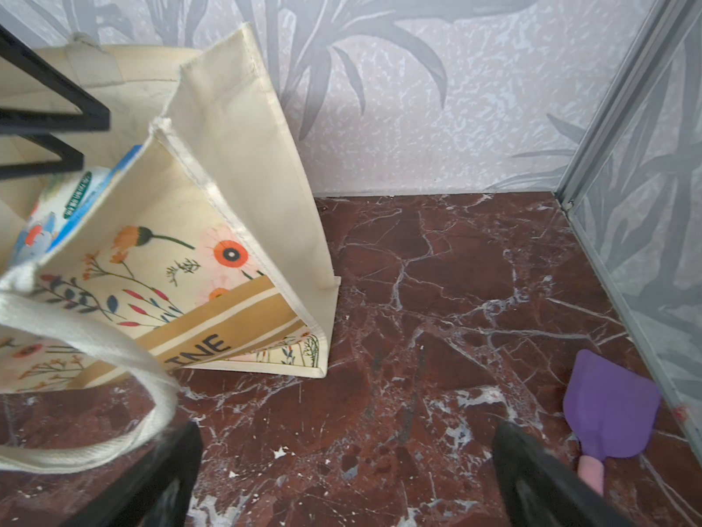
(1) Would moving the gripper 80mm in its pointing direction leave it still before the canvas bag at column 191, row 277? True or false?
Solution: true
(2) Tell me whether the hand should shift up or down, as the wrist camera sees it, to point at the white handle at column 4, row 306.
Solution: The gripper should go up.
(3) How far in front of the end effector tip, along its axis, is the white handle at column 4, row 306, in millimeters? A rough figure will do.
Solution: Around 40mm to go.
(4) Need the left-right offset of the white handle at column 4, row 306 wrt the fingertips. I need it in millimeters. A rough figure will do.
Solution: Just about 144mm to the left.
(5) Tell me the sideways offset of the canvas bag at column 191, row 277 relative to the end effector. I need it in millimeters. A rough figure will do.
Solution: Approximately 116mm to the left.
